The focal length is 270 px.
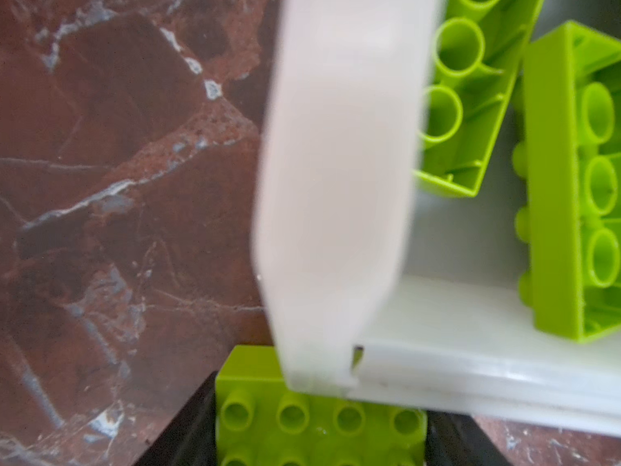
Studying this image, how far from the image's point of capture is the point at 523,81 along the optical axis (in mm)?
65

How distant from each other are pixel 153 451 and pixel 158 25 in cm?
11.6

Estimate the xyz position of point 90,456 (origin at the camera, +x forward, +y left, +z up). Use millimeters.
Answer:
(109, 83, -79)

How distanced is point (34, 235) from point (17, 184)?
17 mm

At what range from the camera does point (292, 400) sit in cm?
7.6

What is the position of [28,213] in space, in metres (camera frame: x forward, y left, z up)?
(0.101, 0.099, 0.007)

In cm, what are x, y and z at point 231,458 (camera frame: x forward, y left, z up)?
(7.6, 2.1, -5.7)

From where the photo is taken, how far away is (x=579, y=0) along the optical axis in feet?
0.282

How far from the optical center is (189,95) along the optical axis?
9.5 cm

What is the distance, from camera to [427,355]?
5.4 cm

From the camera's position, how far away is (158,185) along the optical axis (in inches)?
3.87

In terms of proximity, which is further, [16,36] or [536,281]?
[16,36]

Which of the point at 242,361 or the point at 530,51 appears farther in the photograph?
the point at 242,361

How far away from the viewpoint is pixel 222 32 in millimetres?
93

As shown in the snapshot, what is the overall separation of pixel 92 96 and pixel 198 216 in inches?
2.04

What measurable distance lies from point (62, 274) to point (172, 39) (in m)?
0.087

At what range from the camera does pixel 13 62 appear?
9.6 centimetres

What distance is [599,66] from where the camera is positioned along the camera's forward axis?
6.8cm

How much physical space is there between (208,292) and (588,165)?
11.5 centimetres

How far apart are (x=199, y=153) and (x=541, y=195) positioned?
0.330 ft

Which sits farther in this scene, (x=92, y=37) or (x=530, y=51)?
(x=92, y=37)
